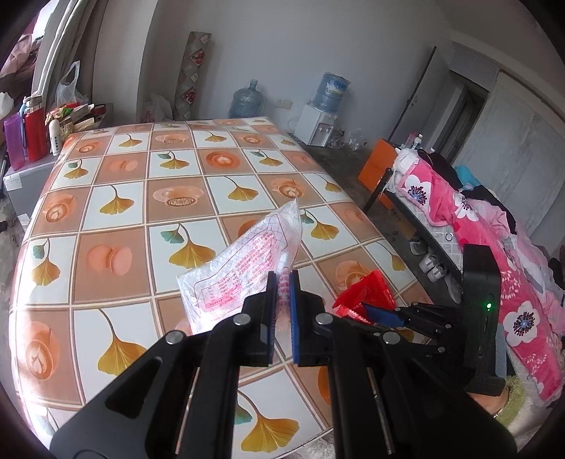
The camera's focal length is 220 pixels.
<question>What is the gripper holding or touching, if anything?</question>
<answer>It seems to be gripping or touching the pale pink-and-white cloth.</answer>
<question>Say the depth of the dispenser seen at <317, 123>. Report lengths in metres.</question>
<answer>1.894 m or so.</answer>
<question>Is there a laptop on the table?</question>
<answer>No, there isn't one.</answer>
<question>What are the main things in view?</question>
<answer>A table with a leaf-patterned cover, a pale pink-and-white cloth, a crumpled red item, a bed with pink floral bedding, large water bottles, a white box-shaped unit, a door and a black gripper.</answer>
<question>the wrapper seen at <367, 293> or the pink flowered blanket seen at <469, 226> nearer to camera</question>
<answer>The wrapper sits closer.</answer>
